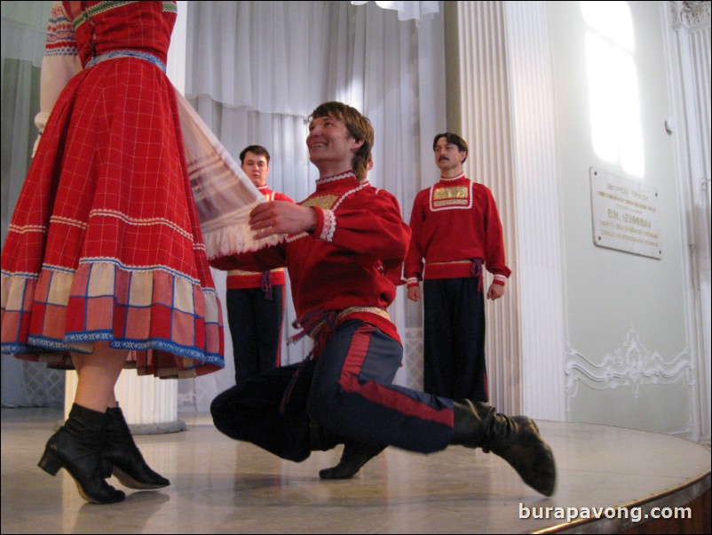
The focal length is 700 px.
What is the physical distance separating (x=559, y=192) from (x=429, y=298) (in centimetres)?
137

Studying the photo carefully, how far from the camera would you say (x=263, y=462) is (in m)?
2.10

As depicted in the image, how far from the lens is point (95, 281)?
1351 mm

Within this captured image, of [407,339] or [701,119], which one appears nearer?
[407,339]

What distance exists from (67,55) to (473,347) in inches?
86.8

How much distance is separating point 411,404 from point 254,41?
3878 millimetres

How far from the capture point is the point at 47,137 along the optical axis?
4.94 feet

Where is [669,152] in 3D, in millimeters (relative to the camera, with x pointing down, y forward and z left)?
(-902, 5492, -2463)

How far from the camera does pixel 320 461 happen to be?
2.17 m

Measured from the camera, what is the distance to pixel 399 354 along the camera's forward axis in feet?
5.51

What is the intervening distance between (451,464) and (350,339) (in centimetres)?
73

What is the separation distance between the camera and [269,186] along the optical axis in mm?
4742

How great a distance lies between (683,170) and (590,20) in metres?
1.59

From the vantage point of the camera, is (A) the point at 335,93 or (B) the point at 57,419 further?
(A) the point at 335,93

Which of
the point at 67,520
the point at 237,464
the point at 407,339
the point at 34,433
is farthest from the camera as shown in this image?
the point at 407,339

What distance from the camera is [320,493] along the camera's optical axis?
1.59 metres

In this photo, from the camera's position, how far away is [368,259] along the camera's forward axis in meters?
1.64

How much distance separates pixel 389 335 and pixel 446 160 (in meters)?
1.87

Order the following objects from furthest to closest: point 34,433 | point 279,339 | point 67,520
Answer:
1. point 279,339
2. point 34,433
3. point 67,520

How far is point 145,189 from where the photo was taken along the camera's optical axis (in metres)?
1.47

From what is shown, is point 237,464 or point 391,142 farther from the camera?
point 391,142

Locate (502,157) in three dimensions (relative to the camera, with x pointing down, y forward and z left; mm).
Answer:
(-618, 3943, -828)

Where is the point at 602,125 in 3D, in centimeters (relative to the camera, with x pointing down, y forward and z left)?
(-94, 466, -164)
